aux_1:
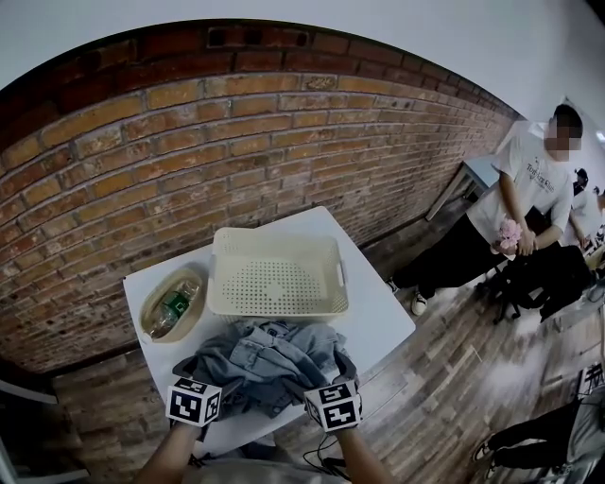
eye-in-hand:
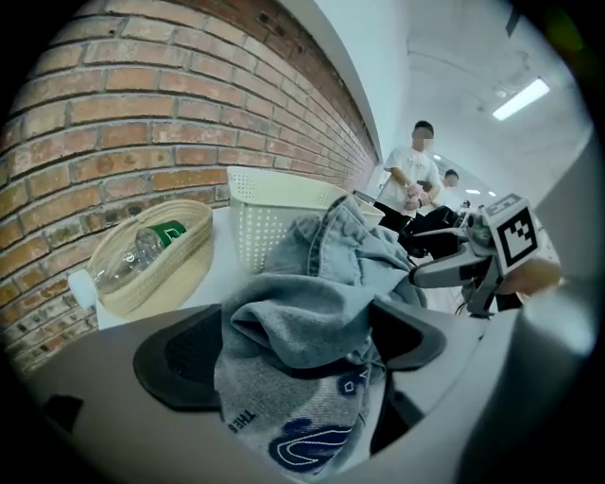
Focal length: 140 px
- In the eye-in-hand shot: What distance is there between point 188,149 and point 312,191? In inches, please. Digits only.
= 15.0
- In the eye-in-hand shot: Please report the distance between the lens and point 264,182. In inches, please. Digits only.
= 14.9
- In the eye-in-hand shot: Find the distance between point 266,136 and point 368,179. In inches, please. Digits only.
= 98.9
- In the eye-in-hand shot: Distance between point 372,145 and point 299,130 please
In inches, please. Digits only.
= 61.6
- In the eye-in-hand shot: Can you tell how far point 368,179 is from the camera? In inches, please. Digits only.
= 94.4
